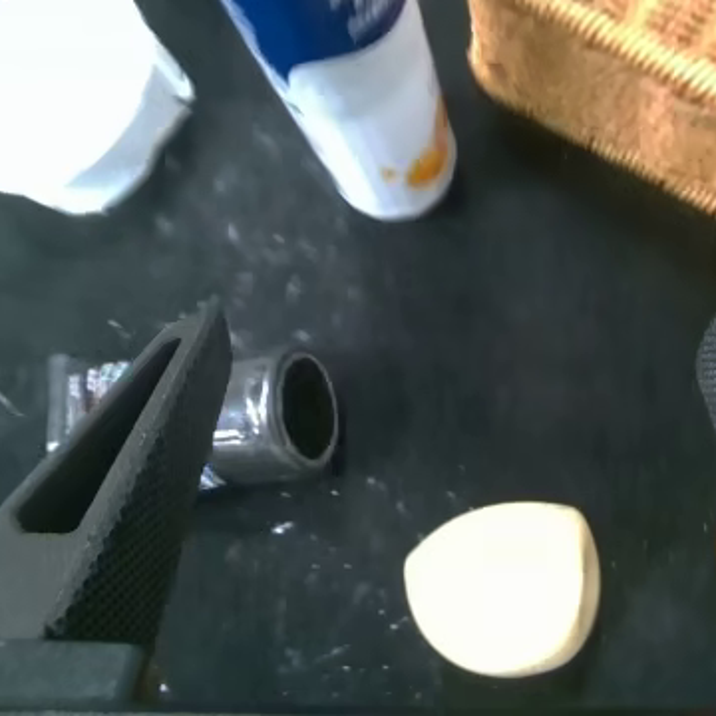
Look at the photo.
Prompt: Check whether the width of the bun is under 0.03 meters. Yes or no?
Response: No.

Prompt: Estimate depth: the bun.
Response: Its depth is about 0.197 meters.

